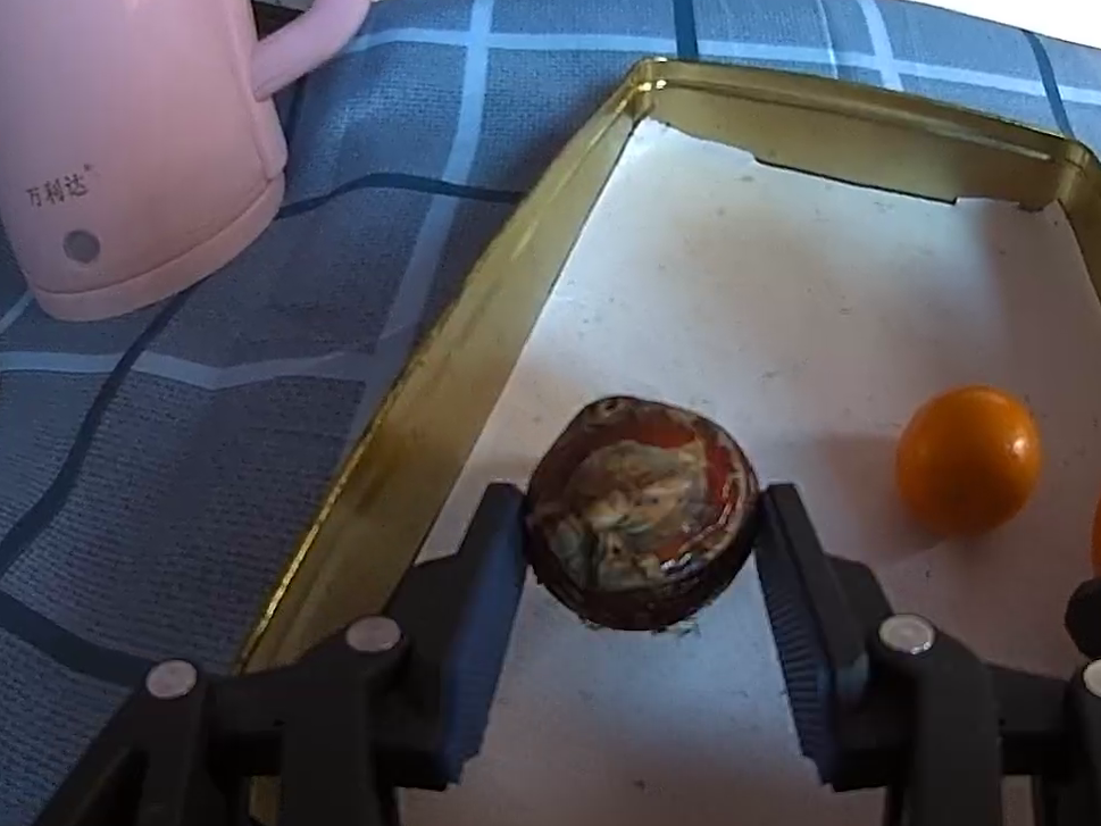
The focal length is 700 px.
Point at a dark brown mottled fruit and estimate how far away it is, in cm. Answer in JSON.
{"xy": [641, 509], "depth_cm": 10.4}
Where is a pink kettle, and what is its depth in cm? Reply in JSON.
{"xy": [127, 7], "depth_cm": 17.0}
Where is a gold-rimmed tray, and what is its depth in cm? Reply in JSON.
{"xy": [480, 302], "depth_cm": 16.0}
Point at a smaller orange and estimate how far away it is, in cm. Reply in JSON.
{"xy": [968, 458], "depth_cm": 13.9}
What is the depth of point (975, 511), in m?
0.14
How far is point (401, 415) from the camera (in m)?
0.13
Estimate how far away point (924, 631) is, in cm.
7.6
